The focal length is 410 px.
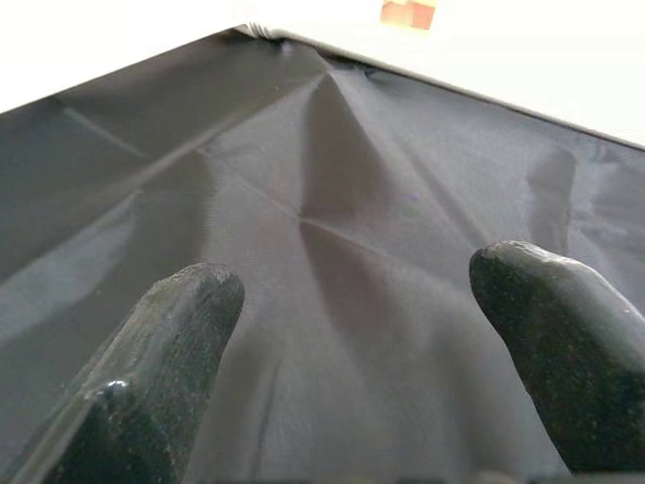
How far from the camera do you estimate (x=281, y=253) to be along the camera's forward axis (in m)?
0.209

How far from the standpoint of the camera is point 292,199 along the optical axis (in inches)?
9.30

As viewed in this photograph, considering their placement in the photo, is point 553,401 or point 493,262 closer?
point 553,401

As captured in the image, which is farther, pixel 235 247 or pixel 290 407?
pixel 235 247

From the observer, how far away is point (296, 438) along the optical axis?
0.480ft

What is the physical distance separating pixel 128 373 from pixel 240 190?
0.610 feet

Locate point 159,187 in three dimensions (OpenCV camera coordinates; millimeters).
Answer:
(-93, -27, 236)

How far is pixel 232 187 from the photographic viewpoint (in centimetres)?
24.1

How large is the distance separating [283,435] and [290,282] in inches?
2.75

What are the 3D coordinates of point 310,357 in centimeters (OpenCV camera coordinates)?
(-0.4, 5.2, 17.0)

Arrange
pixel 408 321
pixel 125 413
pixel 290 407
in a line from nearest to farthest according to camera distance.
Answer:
1. pixel 125 413
2. pixel 290 407
3. pixel 408 321

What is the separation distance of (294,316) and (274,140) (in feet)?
0.433

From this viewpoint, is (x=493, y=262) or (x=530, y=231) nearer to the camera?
(x=493, y=262)

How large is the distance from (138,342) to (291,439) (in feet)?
0.328

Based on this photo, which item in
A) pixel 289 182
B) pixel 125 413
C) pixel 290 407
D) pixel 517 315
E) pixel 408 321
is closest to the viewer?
pixel 125 413

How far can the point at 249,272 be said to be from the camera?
19.9cm

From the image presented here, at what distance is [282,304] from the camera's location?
0.616 feet

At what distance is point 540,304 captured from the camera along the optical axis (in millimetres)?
75

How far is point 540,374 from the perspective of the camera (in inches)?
2.97

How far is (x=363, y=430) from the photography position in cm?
15.1

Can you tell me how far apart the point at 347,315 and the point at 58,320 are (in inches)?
4.80

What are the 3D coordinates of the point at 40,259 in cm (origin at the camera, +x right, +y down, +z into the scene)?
(-13.0, 1.2, 19.0)

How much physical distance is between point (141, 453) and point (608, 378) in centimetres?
7.0
